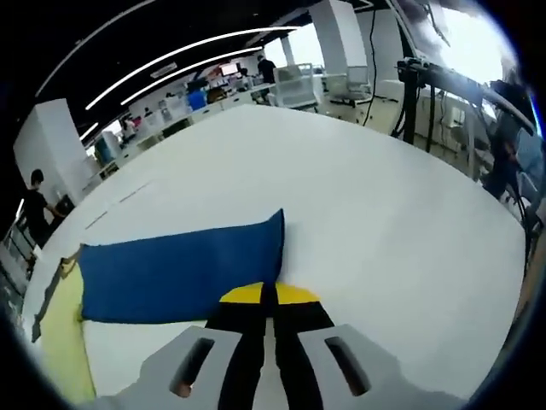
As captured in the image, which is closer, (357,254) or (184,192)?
(357,254)

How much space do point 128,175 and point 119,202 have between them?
9.51 inches

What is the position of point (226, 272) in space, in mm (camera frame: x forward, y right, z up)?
(134, -34, -53)

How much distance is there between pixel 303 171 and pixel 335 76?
124.99 inches

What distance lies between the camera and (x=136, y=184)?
39.5 centimetres

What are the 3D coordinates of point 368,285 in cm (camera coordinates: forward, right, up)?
(9.8, 6.5, -5.3)

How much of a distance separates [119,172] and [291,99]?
176.9 centimetres

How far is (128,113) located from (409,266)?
8434mm

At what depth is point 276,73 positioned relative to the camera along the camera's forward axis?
1.534 meters

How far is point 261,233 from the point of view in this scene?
153mm

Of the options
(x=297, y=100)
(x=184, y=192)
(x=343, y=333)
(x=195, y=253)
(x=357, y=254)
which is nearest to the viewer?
(x=343, y=333)

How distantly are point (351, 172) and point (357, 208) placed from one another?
6.0 cm

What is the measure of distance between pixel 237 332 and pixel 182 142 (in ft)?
2.191

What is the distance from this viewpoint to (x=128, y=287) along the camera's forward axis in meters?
0.140

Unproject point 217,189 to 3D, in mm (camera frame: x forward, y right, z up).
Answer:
(241, -72, 23)

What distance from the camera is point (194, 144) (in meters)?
0.480

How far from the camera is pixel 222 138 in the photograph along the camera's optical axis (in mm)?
434

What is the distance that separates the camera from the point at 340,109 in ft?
9.068

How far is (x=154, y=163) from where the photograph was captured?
491 millimetres

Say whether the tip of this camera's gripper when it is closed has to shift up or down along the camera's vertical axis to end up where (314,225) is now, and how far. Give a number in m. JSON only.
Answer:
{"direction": "up", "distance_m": 0.038}

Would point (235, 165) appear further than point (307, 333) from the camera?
Yes

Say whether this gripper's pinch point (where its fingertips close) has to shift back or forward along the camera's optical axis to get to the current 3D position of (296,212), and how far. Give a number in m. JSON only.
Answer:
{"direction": "forward", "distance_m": 0.041}

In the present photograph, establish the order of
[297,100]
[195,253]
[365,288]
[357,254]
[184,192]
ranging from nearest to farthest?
[365,288]
[357,254]
[195,253]
[184,192]
[297,100]

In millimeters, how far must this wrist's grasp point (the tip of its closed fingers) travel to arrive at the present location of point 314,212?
68

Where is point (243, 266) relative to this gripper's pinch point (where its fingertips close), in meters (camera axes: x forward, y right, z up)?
(0.006, -0.031, 0.009)

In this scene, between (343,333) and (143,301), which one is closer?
(343,333)

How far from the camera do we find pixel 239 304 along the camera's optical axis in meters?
0.083
